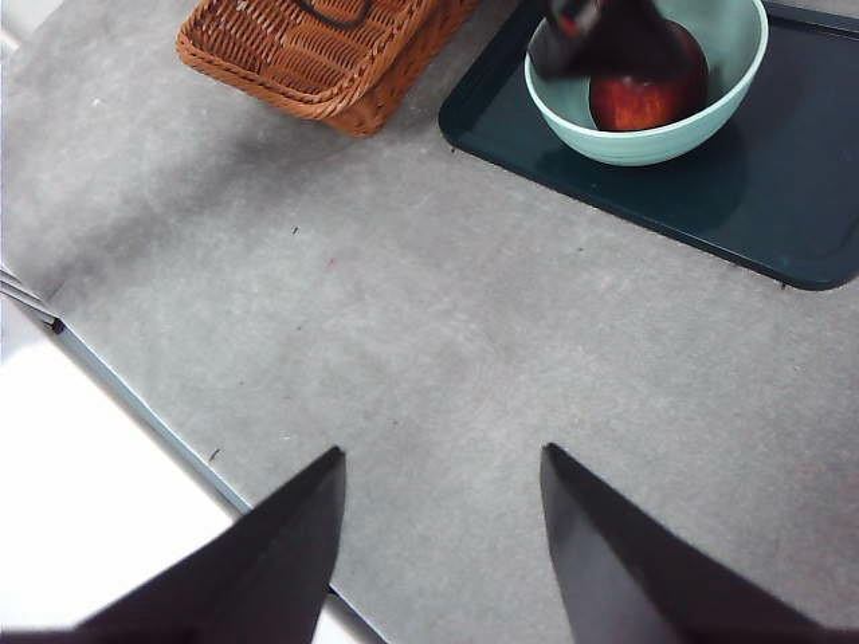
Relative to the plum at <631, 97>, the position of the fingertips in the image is lower.
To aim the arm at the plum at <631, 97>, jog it 4 in right and 3 in up.
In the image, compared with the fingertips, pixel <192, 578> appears lower.
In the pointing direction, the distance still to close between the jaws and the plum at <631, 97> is 9 in.
